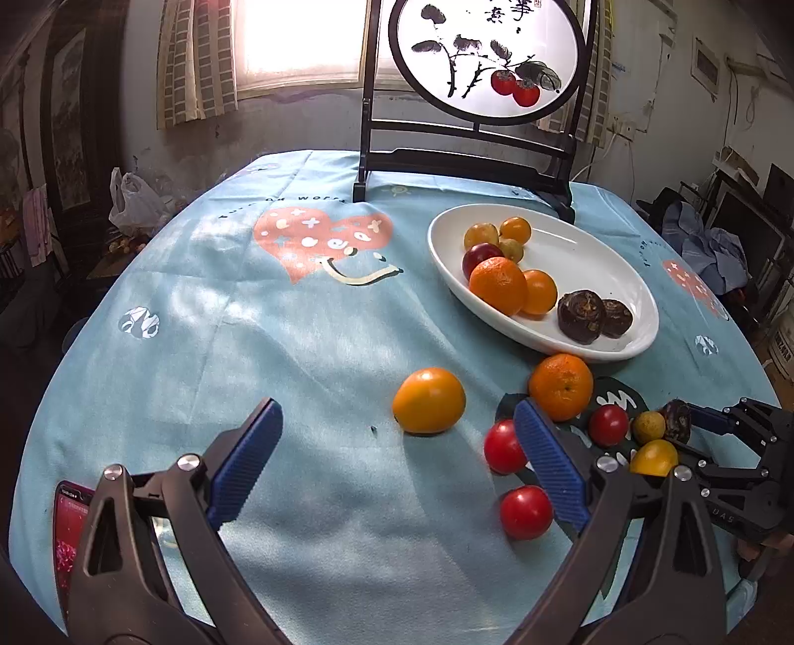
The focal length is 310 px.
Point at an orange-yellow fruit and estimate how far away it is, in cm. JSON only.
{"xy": [429, 402], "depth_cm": 15.9}
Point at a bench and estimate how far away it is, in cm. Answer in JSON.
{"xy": [208, 317], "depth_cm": 21.6}
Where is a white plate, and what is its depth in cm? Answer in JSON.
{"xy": [591, 259], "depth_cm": 33.0}
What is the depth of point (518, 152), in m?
0.968
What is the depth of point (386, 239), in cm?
32.3
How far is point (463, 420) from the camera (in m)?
0.182
